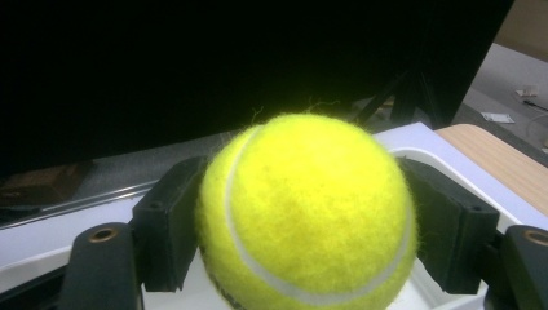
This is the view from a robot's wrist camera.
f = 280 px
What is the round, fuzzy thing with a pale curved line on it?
A tennis ball

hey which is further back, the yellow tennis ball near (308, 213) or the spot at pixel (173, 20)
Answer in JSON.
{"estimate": "spot at pixel (173, 20)"}

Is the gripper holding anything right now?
Yes, it appears to be holding a tennis ball between its two black fingers.

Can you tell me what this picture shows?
A robot gripper's black fingers are on either side of a fuzzy yellow tennis ball above a white tray-like surface, with a large dark area behind.

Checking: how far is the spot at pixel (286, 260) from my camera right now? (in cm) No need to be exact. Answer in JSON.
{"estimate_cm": 7}

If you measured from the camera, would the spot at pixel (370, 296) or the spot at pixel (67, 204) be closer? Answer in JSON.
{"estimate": "spot at pixel (370, 296)"}

